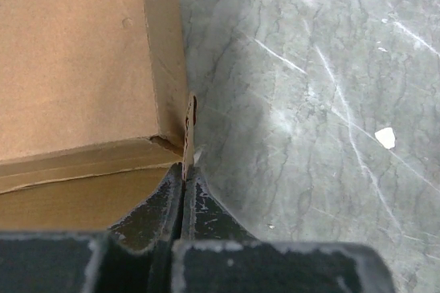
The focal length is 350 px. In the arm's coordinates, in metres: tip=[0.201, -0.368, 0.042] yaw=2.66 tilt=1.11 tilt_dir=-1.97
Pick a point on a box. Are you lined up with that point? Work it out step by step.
Box: pixel (8, 58)
Spot straight below the gripper: (198, 178)
Error right in the picture ≈ -0.064 m
Error up in the picture ≈ 0.040 m
Picture right, in the arm's axes = (cos(yaw), sin(yaw)) = (cos(2.66), sin(2.66)) = (-0.886, 0.463)
Picture up, in the arm's axes = (-sin(yaw), cos(yaw)) = (-0.463, -0.886)
Move = error right * picture right + error up * picture up = -0.064 * (-0.886, 0.463) + 0.040 * (-0.463, -0.886) = (0.038, -0.065) m
Goal = tip + move = (0.201, -0.368) + (0.038, -0.065) = (0.239, -0.433) m
Distance to move = sqrt(0.038^2 + (-0.065)^2) = 0.075 m
Lined up (within 0.02 m)? 0.075 >= 0.02, so no
